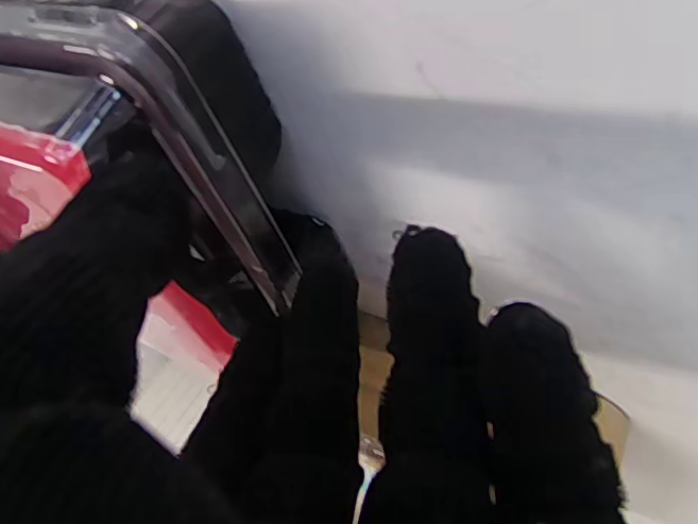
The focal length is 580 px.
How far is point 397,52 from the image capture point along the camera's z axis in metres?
0.122

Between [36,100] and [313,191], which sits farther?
[313,191]

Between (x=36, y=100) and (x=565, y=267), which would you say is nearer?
(x=36, y=100)

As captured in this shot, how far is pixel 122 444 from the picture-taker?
0.059 metres

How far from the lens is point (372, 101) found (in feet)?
0.451

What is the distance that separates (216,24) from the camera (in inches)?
4.83

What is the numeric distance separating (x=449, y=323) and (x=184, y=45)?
76 millimetres

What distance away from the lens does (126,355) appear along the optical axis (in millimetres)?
79

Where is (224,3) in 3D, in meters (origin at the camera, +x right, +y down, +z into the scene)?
(-0.029, -0.059, 0.130)

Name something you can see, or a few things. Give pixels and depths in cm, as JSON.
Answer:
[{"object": "dark container", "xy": [220, 78], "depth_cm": 12.2}]

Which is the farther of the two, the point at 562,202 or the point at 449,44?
the point at 562,202

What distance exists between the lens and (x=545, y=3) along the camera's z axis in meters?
0.101

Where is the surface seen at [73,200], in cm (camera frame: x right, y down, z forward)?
(-4.5, -1.0, 9.1)

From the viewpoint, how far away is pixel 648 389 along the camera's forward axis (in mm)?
195

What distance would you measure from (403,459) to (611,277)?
8.4 centimetres

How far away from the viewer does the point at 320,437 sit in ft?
0.357

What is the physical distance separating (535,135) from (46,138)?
98mm

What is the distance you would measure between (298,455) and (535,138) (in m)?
0.081
